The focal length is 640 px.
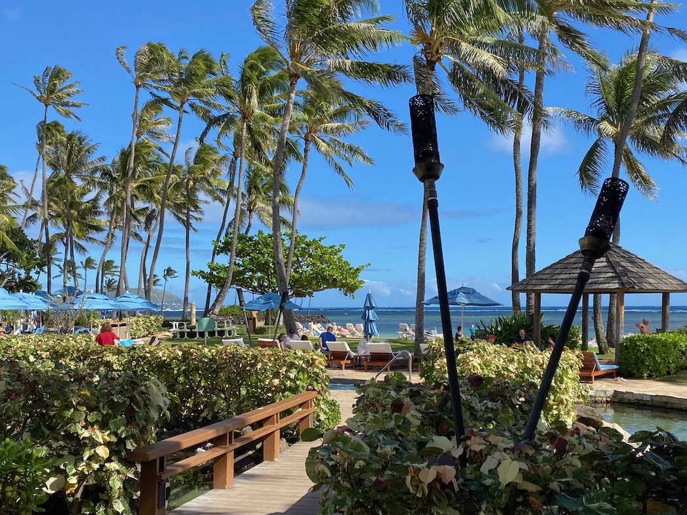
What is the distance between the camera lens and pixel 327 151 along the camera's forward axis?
33158 millimetres

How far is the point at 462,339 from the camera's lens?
33.7ft

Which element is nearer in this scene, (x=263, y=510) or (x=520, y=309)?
(x=263, y=510)

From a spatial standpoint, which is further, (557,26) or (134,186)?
(134,186)

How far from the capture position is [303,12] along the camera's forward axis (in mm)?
18736

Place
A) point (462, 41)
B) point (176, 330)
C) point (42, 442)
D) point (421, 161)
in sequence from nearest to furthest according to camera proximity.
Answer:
1. point (421, 161)
2. point (42, 442)
3. point (462, 41)
4. point (176, 330)

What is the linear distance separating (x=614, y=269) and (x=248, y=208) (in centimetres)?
3018

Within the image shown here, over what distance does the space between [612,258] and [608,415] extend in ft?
19.1

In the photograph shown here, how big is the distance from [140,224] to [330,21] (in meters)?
35.4

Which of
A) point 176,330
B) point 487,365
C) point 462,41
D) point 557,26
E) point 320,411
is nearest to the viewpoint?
point 487,365

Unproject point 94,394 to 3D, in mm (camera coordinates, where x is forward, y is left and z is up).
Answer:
(4082, 1624, -894)

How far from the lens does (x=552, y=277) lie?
1551cm

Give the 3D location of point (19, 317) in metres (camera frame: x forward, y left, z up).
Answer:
(33.77, 17.39, -3.23)

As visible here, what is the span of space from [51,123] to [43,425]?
41.5 m

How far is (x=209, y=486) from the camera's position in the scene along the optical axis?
21.0 ft

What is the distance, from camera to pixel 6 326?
29312mm

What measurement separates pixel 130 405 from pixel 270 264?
3023 cm

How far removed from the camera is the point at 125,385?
4.26 m

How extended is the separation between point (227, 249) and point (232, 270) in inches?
165

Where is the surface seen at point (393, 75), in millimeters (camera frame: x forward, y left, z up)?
(19602, -1482, 5418)

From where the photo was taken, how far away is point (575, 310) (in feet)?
5.57

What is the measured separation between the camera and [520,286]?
15995 mm

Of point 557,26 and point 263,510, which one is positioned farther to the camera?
point 557,26
